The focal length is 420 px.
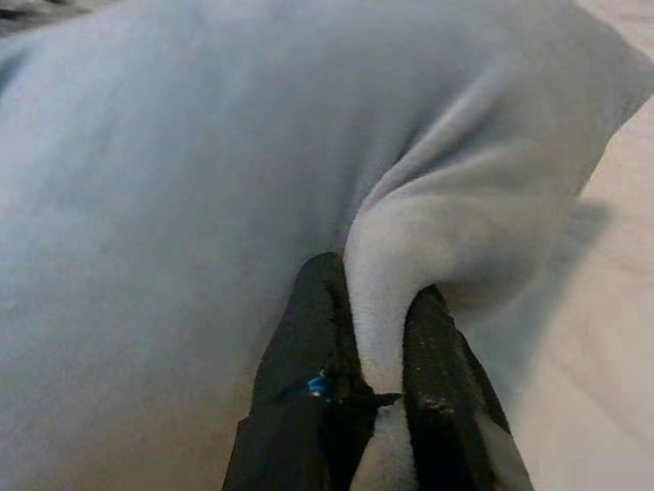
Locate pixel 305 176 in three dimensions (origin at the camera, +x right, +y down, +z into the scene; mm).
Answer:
(-5, -16, 101)

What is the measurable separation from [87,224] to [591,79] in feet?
0.533

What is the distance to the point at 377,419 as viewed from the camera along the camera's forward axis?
0.200ft

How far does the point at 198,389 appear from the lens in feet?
0.258

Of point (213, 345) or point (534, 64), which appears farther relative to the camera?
point (534, 64)

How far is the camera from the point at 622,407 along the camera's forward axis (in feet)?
0.762

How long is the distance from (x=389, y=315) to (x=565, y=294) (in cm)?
27.3

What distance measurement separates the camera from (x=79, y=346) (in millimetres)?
78

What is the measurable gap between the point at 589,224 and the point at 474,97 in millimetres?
276

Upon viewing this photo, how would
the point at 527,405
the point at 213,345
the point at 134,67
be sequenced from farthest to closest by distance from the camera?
the point at 527,405
the point at 134,67
the point at 213,345

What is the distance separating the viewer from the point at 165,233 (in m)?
0.090

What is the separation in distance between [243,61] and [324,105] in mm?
23

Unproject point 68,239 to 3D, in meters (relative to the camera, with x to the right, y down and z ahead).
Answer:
(-0.054, 0.000, 0.087)

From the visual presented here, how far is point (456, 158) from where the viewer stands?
10.3cm

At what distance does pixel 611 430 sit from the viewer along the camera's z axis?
0.227 meters

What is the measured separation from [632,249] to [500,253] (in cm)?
27.2

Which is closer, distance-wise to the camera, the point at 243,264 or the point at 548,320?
the point at 243,264

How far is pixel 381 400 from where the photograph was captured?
2.42 inches

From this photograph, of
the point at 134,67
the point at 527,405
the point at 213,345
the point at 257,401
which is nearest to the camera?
the point at 257,401

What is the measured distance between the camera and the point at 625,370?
0.802 ft

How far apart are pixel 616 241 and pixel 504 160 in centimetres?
26.4

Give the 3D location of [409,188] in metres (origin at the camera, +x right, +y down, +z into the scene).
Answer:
(0.019, -0.012, 0.094)

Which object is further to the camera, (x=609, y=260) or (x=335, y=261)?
(x=609, y=260)
